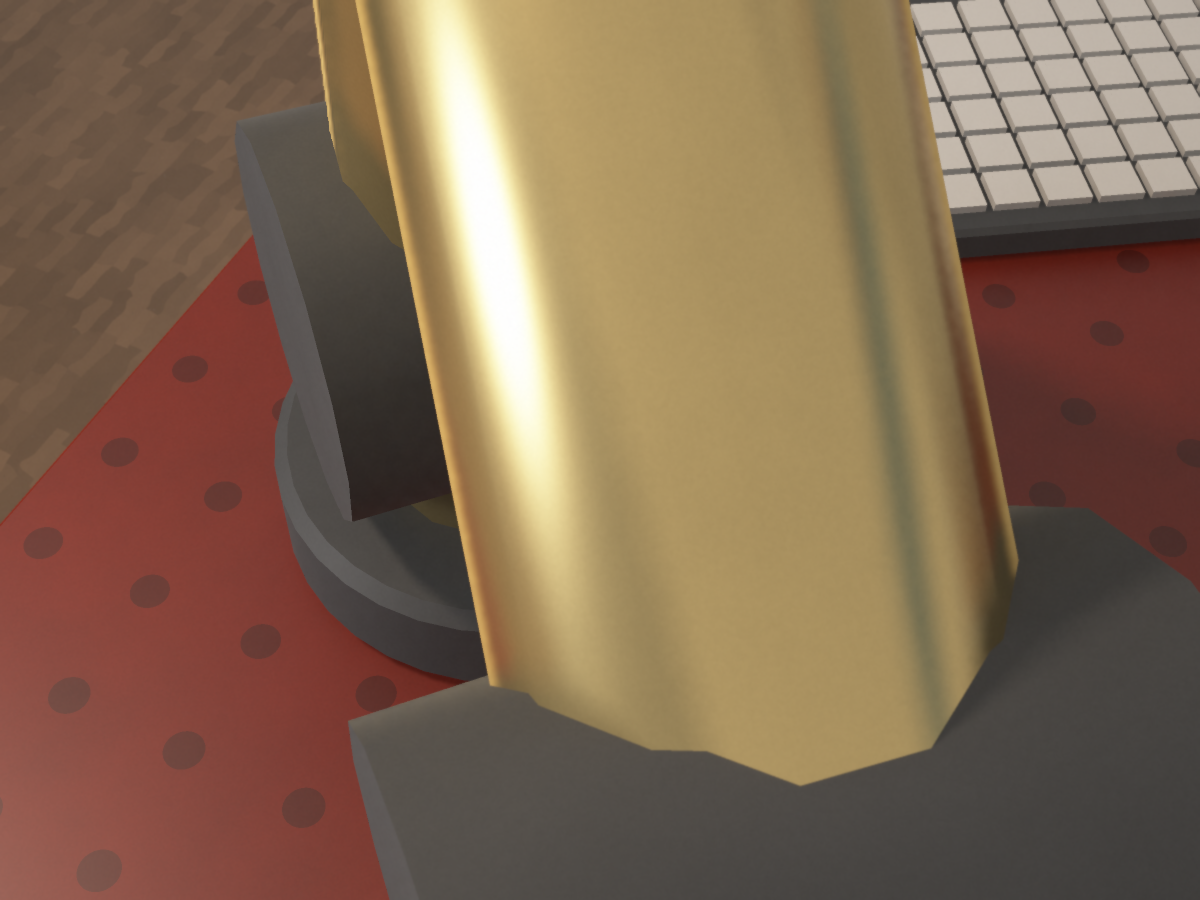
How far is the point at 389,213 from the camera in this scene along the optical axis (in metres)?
0.33

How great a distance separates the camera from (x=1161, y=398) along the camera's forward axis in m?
0.50

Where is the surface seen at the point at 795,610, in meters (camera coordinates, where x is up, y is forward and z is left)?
(-0.019, 0.188, -0.024)

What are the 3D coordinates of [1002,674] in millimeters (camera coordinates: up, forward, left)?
(-29, 197, -51)

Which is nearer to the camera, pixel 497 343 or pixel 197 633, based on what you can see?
pixel 497 343

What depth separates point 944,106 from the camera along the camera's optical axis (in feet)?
1.84

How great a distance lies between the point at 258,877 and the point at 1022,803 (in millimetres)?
259

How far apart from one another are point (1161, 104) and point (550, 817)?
1.535ft

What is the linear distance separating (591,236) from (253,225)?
23.7 centimetres

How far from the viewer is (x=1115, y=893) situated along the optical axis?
185 millimetres

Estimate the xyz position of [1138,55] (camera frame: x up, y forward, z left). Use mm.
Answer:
(148, 582, -203)

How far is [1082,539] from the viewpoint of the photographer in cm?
21.9

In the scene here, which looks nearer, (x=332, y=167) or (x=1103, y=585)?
(x=1103, y=585)

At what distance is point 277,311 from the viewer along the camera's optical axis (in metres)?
0.41

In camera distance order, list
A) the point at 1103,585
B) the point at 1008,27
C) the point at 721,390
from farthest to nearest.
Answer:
the point at 1008,27, the point at 1103,585, the point at 721,390

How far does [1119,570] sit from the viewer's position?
8.31 inches

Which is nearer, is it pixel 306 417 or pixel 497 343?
pixel 497 343

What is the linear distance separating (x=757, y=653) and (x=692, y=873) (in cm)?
2.7

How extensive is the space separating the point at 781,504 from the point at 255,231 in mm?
253

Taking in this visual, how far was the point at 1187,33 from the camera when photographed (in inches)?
23.27

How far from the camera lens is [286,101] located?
58.42 inches

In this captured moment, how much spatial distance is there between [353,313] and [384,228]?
0.02 metres

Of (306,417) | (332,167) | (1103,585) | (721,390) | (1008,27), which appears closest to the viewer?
(721,390)
